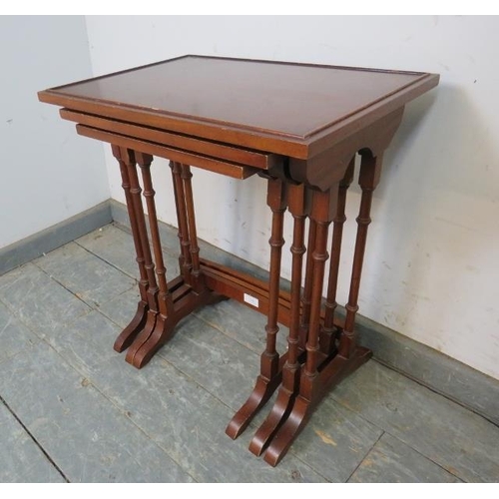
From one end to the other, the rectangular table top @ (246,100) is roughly fifty-nine centimetres.
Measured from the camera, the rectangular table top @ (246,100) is one hundred six centimetres away.
